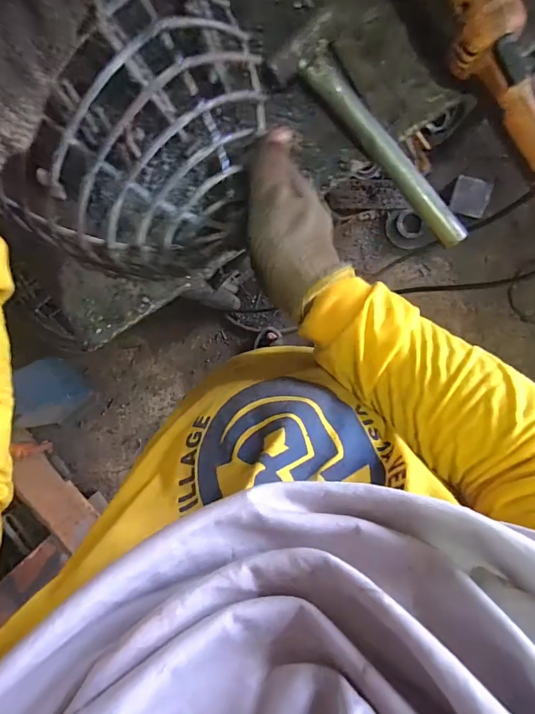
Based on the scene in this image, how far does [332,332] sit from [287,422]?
7.8 cm

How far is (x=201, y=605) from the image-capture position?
0.16 metres

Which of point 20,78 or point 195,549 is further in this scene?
point 20,78

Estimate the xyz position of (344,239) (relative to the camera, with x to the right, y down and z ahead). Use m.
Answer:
(0.243, -0.369, 1.267)

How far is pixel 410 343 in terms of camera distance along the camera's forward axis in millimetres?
295

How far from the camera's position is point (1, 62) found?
8.17 inches

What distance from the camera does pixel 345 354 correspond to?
0.31 m

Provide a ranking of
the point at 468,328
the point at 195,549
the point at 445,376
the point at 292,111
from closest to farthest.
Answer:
1. the point at 195,549
2. the point at 445,376
3. the point at 292,111
4. the point at 468,328

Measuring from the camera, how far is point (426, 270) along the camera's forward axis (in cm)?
125.4

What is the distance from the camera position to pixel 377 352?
29.5 cm

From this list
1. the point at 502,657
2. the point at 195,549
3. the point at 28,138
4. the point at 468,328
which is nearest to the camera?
the point at 502,657

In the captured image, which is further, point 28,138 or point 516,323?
point 516,323

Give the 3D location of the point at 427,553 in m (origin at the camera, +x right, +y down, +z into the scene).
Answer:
(0.069, 0.085, 0.173)

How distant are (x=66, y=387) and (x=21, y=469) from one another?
25.8 cm

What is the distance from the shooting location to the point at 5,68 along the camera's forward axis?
0.687 feet

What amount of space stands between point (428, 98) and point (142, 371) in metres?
1.18

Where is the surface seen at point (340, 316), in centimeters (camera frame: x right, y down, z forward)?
(5.4, -3.0, 29.8)

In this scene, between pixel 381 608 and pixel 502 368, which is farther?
pixel 502 368

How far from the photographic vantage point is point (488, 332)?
125.1cm

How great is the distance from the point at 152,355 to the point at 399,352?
1180mm

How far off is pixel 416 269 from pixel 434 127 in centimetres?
38.6

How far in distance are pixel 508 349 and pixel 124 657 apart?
139.9 centimetres

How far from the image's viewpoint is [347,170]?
393 mm
